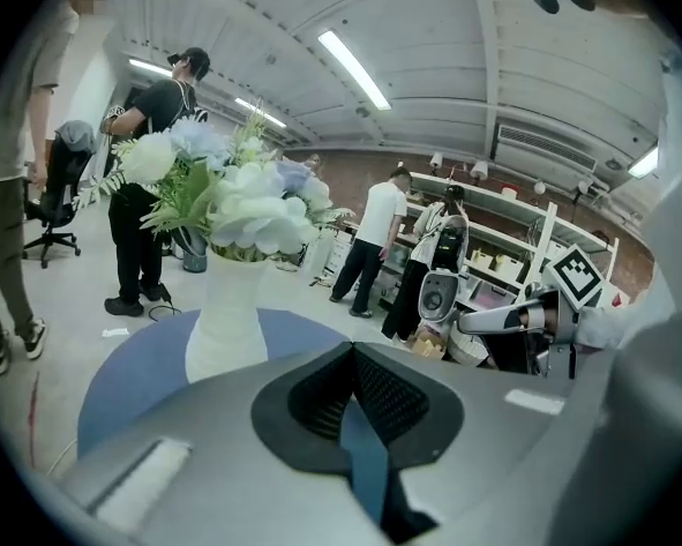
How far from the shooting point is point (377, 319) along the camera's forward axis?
1983mm

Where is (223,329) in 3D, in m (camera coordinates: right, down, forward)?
(-0.108, 0.053, 0.142)

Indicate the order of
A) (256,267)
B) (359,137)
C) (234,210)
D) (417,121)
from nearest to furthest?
(234,210)
(256,267)
(417,121)
(359,137)

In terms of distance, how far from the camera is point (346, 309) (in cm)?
198.1

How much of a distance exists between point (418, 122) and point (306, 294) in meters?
3.08

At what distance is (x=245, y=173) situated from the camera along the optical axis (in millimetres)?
94

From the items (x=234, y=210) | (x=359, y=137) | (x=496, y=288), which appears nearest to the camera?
(x=234, y=210)

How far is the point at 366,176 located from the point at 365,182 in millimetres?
151

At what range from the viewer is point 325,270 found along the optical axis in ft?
9.47

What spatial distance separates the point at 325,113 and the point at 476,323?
408.2 centimetres

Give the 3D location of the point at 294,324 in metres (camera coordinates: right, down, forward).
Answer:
(-0.109, 0.123, 0.402)

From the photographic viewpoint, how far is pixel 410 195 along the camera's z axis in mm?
2174

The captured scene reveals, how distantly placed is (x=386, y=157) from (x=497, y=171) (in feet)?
6.40

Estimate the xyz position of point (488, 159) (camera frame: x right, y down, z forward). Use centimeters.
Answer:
(213.9, -162.5, 173.7)

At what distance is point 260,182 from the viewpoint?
99 mm

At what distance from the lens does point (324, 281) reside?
2547mm

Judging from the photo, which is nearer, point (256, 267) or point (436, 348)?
point (256, 267)

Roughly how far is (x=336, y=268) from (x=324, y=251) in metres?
0.35

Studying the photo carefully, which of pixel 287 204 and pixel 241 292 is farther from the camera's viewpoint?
pixel 241 292

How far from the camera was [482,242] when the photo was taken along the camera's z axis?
184.8 cm

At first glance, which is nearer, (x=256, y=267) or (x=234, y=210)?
(x=234, y=210)

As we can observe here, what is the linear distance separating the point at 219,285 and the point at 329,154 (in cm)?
455.3

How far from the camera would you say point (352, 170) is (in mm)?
3274
